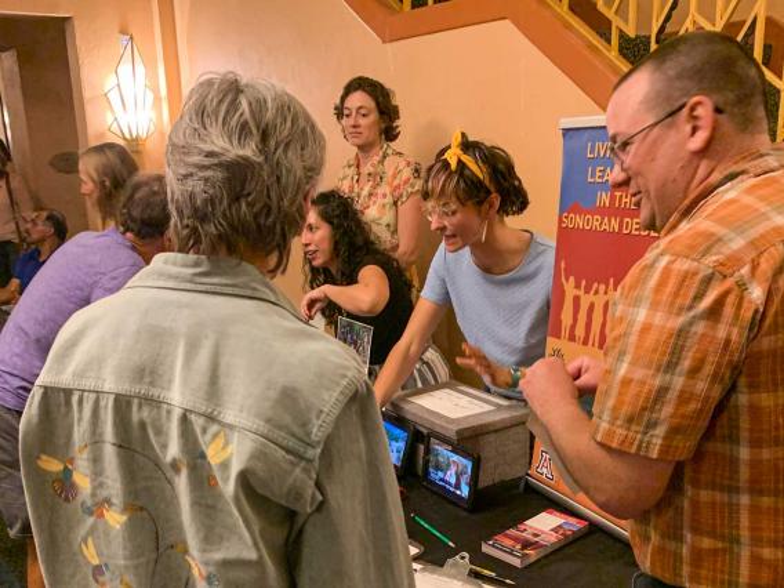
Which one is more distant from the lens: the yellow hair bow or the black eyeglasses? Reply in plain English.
When the yellow hair bow and the black eyeglasses are compared by camera distance, the farther is the yellow hair bow.
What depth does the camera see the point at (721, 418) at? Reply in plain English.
As far as I can tell, the point at (721, 418) is 126cm from the camera.
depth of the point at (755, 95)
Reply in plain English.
The z-distance from the camera to the point at (755, 95) is 131cm.
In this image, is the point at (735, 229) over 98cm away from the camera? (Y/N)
Y
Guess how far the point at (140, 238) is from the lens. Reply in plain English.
The z-distance from the camera to the point at (140, 238) is 204cm.
